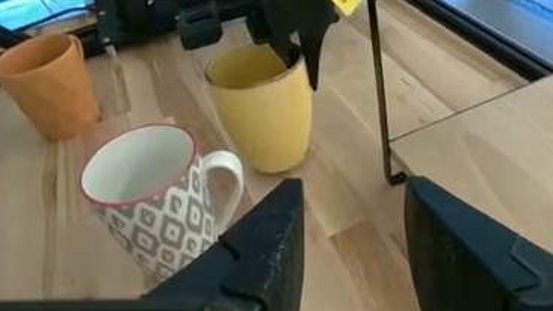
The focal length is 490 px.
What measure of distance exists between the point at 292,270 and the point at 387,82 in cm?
49.7

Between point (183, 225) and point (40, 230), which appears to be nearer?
point (183, 225)

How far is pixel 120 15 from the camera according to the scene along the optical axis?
719 millimetres

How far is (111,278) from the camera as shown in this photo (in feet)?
1.39

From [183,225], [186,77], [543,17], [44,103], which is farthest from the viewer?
[543,17]

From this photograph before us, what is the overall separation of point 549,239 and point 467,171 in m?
0.08

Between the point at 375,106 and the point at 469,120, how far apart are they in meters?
0.13

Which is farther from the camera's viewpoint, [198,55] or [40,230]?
[198,55]

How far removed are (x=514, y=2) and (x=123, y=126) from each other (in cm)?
228.2

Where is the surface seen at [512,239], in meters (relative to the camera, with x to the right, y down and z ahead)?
(0.036, 0.013, 0.074)

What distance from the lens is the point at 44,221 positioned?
489 mm

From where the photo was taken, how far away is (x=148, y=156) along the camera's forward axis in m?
0.39

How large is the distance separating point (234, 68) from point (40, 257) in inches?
9.47

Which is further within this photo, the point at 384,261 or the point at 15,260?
the point at 15,260

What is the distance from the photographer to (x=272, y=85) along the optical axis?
15.44 inches

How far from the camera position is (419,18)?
64.2 cm

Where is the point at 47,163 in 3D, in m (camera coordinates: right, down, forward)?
(-0.250, 0.008, 0.557)

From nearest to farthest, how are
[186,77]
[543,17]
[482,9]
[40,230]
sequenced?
[40,230] < [186,77] < [543,17] < [482,9]

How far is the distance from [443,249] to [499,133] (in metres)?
0.35

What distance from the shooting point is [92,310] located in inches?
1.47

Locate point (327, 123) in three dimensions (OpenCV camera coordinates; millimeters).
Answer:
(54, -35, 516)

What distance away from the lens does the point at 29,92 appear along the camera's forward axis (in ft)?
1.74

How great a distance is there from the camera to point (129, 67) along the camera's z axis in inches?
27.02
